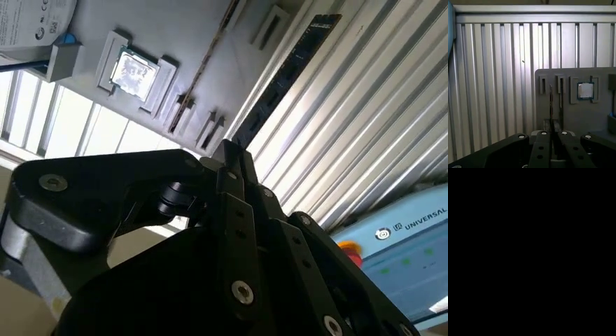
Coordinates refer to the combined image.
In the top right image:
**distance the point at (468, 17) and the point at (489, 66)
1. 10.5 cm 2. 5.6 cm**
1.

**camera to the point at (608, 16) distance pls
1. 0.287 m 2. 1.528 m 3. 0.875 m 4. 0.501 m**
1.

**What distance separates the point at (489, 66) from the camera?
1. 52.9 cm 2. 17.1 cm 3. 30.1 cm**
3.

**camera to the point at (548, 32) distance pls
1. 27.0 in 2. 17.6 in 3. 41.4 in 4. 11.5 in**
4.

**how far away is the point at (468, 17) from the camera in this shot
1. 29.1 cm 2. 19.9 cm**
1.

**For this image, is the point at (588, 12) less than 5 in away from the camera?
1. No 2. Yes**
1.

